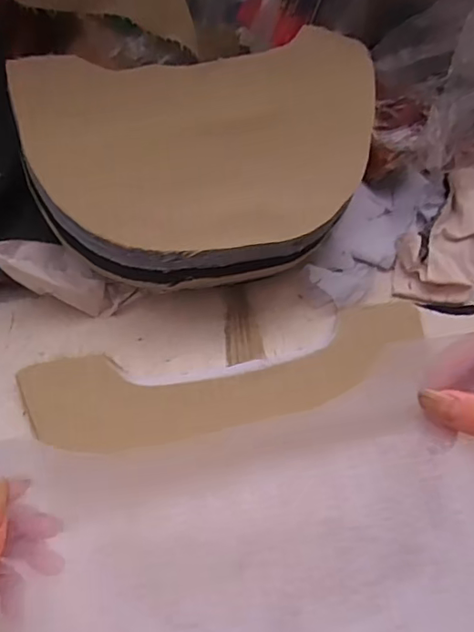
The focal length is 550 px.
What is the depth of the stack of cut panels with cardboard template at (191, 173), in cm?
41.5
